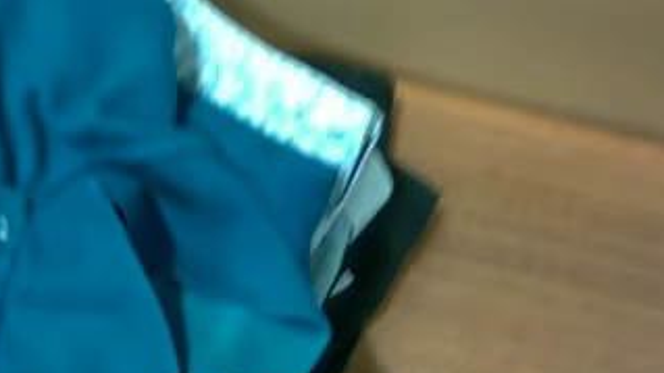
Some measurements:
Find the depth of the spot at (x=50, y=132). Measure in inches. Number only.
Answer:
11.0
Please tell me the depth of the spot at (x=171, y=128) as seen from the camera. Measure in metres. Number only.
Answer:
0.281
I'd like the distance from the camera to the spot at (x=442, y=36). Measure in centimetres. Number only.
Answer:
38.3
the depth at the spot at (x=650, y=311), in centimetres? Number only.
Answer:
37.6
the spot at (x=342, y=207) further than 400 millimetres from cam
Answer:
Nope.
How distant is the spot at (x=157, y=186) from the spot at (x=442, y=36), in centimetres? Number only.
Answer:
18.8
